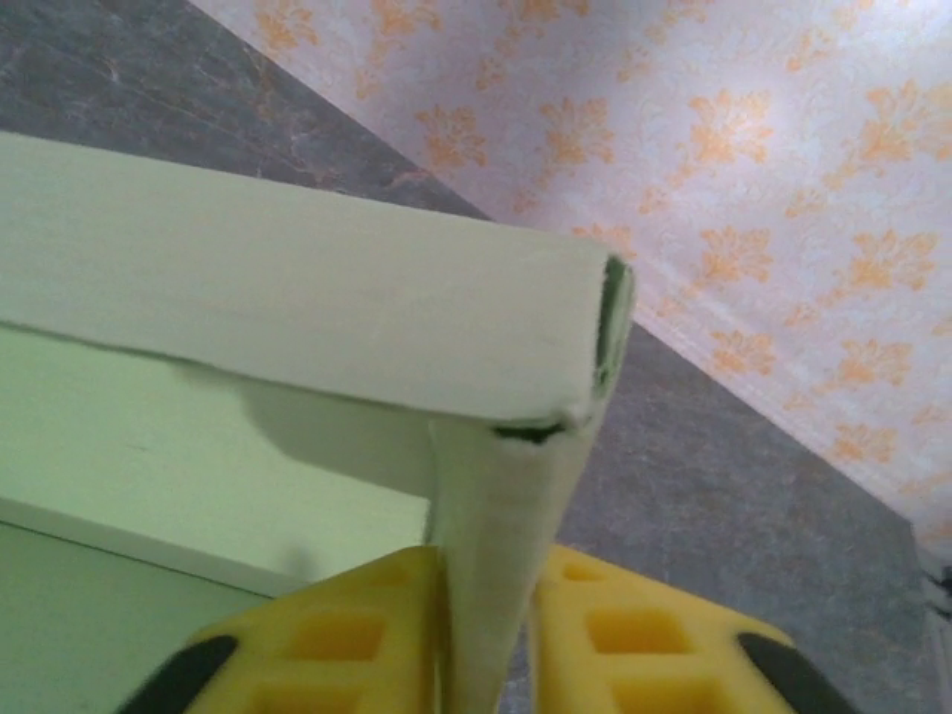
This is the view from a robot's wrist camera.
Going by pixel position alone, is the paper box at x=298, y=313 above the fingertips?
Yep

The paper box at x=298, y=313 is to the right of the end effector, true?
Nope

